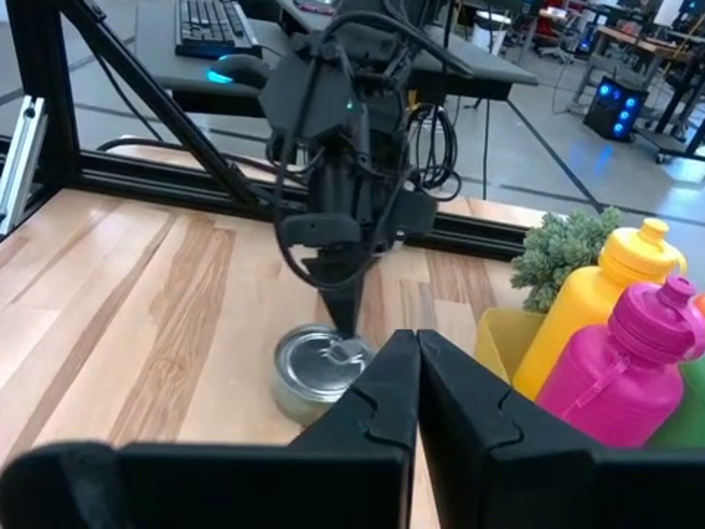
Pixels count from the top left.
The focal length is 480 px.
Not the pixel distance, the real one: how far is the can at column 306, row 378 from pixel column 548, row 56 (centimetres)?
631.5 centimetres
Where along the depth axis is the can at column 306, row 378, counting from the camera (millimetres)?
378 millimetres
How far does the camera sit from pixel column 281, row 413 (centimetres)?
38.3 centimetres
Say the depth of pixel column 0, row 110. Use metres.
2.662 metres
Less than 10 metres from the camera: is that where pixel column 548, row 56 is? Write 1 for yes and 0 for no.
1
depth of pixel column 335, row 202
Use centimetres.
37.5 centimetres
